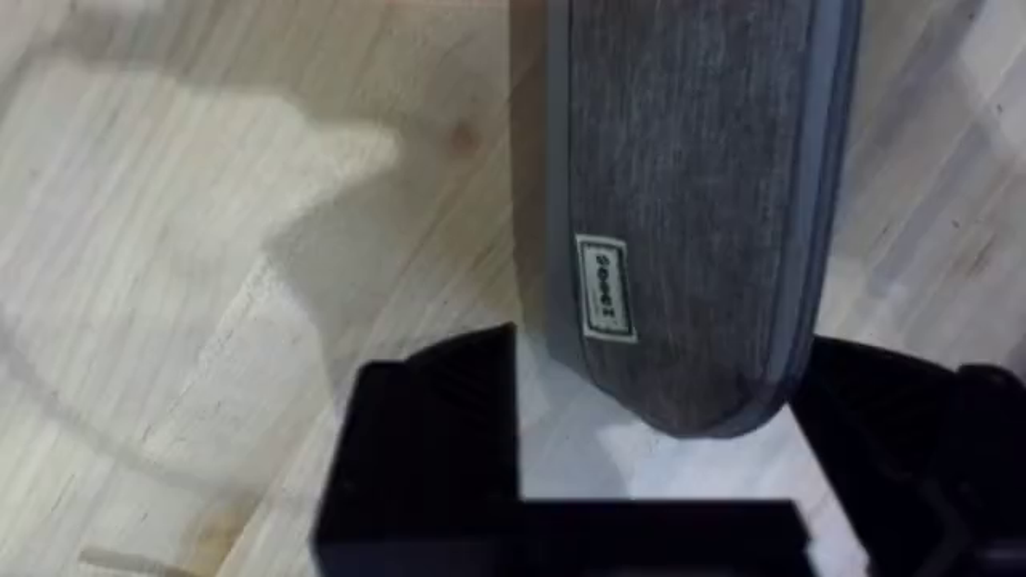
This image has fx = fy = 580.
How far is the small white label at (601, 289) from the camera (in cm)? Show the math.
Actual span ≈ 1.5 cm
Edge pixels: (580, 291), (625, 287)
Apparent span = √((625 − 580)² + (291 − 287)²) = 45 px
Distance = focal length × actual span ÷ apparent span = 580 × 1.5 ÷ 45 = 19.3 cm
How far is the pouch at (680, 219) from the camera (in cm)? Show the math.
Actual span ≈ 8.6 cm
Edge pixels: (547, 219), (832, 219)
Apparent span = 832 − 547 = 285 px
Distance = focal length × actual span ÷ apparent span = 580 × 8.6 ÷ 285 = 17.5 cm
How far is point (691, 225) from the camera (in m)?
0.172
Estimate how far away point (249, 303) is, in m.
0.207
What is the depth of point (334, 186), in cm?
20.6
